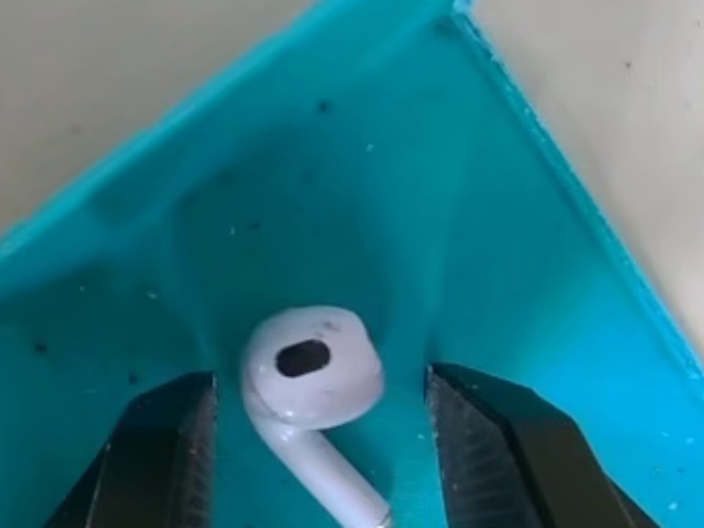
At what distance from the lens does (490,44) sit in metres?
0.112

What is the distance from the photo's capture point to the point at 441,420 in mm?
92

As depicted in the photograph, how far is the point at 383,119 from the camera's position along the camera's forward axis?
0.108 metres

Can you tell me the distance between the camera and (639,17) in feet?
0.381

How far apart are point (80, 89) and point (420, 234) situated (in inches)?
1.90

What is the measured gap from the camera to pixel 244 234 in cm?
10.5

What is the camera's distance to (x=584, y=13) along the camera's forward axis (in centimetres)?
11.5

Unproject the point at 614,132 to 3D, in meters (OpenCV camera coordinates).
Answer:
(0.035, -0.018, 0.115)

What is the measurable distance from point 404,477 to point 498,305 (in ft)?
0.087

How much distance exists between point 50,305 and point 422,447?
0.052 meters

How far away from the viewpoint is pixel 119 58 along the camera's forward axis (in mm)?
104

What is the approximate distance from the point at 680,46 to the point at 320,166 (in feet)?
0.175

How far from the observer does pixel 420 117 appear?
0.358ft

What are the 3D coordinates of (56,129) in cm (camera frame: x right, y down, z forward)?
(-3.8, -1.7, 10.3)

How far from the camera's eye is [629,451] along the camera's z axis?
0.116 meters

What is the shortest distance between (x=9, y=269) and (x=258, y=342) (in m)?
0.030

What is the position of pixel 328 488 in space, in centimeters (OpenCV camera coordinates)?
(-0.3, 2.8, 9.8)
